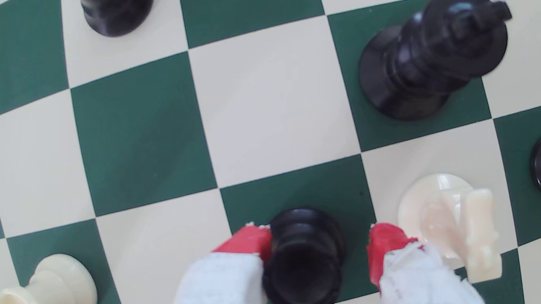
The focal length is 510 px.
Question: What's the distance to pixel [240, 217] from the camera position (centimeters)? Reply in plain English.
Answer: Looking through the camera, pixel [240, 217] is about 13.1cm away.

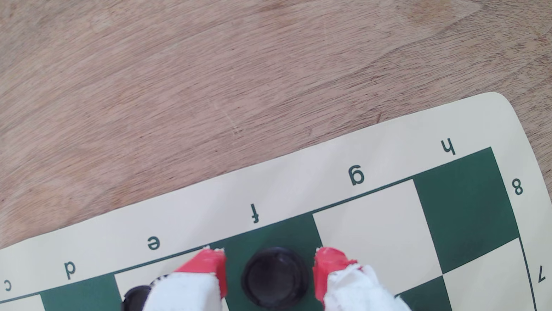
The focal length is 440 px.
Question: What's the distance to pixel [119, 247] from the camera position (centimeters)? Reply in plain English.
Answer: Looking through the camera, pixel [119, 247] is about 15.0cm away.

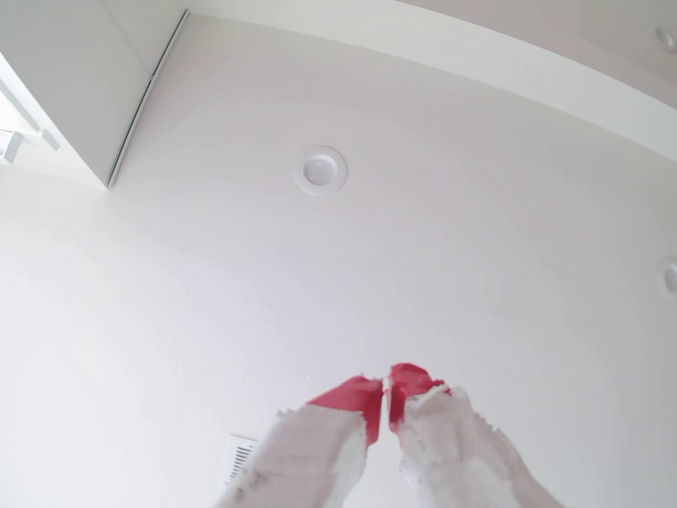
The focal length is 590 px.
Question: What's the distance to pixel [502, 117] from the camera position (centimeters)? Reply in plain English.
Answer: Looking through the camera, pixel [502, 117] is about 108.7cm away.

